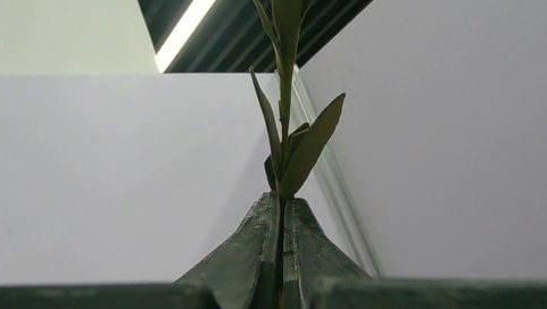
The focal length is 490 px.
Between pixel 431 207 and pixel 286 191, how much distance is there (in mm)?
623

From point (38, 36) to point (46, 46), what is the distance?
0.02 metres

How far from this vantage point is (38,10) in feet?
2.73

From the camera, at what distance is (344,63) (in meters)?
0.83

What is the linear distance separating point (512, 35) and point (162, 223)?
20.25 inches

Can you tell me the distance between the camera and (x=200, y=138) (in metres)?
0.75

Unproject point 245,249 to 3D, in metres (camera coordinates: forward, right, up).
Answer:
(0.099, -0.006, -0.019)

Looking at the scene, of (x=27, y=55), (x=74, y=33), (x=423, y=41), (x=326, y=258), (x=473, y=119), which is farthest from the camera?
(x=74, y=33)

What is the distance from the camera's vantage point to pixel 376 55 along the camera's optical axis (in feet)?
2.55

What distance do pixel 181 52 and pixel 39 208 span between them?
95.92 inches

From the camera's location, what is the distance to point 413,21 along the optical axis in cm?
72.3

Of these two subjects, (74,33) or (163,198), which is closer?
(163,198)

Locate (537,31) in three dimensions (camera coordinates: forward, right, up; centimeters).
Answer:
(58.6, 32.4, 15.2)

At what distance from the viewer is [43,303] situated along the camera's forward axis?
3.4 centimetres

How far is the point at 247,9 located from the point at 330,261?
9.603ft

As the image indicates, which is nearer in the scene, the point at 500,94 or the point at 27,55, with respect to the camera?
the point at 500,94

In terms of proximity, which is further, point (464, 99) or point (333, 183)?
point (333, 183)

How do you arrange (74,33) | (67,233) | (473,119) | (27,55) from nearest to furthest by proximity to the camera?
(67,233)
(473,119)
(27,55)
(74,33)

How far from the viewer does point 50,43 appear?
0.82 meters

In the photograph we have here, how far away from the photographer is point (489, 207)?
64.4 cm

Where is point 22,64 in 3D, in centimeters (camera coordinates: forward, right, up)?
(77.3, -39.2, 14.1)

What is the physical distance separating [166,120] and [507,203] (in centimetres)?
48.7

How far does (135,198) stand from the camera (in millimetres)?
653
